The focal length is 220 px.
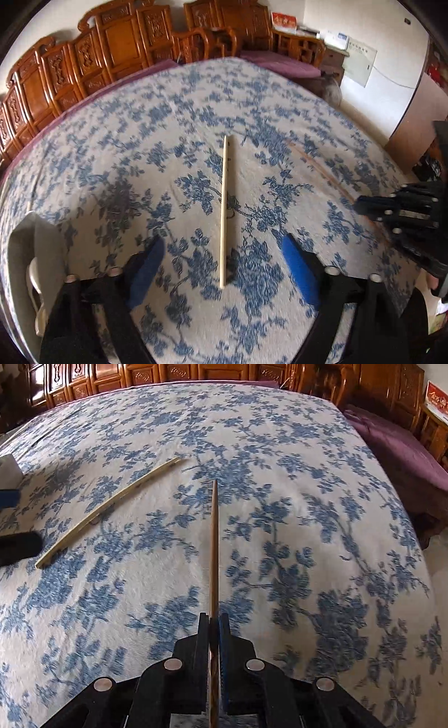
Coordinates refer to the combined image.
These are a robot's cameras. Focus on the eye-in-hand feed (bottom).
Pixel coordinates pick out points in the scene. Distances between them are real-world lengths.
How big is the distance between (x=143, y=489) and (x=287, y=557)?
15.4cm

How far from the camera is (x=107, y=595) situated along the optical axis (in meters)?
0.147

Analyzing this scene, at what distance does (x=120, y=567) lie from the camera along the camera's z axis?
161 mm

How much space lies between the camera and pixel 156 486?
0.713 feet

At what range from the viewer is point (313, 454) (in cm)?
26.9

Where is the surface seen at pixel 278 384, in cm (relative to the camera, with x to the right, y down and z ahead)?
(27.5, -80.4, 87.8)

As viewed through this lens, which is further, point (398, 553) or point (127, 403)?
point (127, 403)

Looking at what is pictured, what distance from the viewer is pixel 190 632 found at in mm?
135

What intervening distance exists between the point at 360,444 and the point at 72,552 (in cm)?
44.8

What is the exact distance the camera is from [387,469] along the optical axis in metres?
0.585

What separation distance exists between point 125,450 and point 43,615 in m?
0.231

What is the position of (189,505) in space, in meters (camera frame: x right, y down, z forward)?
(-0.031, -0.037, 0.201)

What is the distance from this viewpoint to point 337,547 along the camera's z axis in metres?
0.178

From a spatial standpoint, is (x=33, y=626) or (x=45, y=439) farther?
(x=45, y=439)

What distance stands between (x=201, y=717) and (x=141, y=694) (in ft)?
0.230

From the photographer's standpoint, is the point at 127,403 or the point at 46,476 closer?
the point at 46,476

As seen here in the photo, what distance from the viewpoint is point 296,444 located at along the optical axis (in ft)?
0.926

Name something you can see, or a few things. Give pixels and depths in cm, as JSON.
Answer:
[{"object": "darker brown chopstick", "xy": [213, 553], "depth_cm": 15.5}, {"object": "pale chopstick", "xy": [121, 494], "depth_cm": 20.8}]
